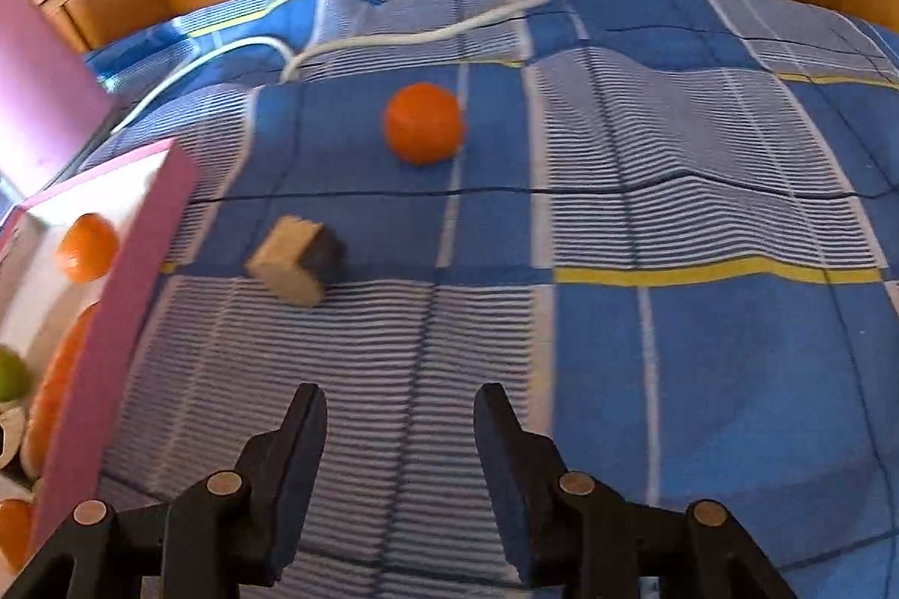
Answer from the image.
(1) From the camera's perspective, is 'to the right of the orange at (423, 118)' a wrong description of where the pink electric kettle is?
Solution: Yes.
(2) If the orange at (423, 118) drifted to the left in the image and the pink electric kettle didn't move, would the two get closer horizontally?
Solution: Yes.
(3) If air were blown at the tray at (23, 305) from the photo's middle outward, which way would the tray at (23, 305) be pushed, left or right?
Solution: Left.
